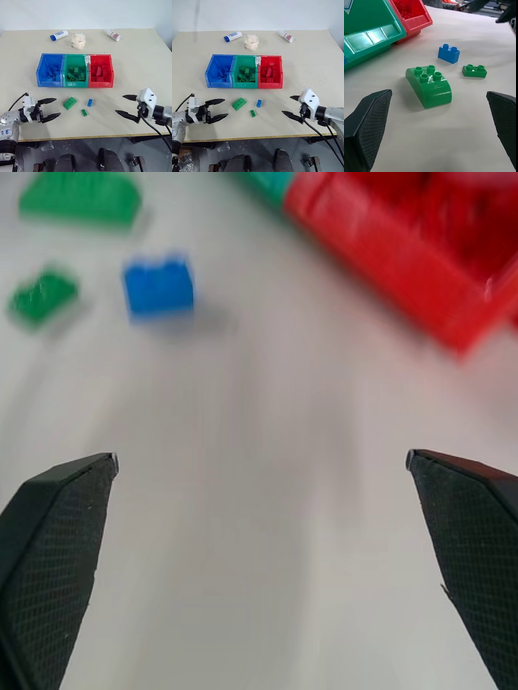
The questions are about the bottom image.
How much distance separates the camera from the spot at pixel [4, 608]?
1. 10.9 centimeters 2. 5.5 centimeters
2.
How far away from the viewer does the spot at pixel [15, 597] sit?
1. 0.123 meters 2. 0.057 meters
2.
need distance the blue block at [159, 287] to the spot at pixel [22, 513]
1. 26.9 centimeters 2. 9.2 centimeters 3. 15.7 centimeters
3.
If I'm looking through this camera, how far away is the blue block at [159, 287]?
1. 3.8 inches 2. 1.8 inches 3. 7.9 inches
3.
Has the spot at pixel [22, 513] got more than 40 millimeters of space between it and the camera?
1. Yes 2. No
1.
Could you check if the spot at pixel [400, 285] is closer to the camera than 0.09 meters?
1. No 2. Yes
1.
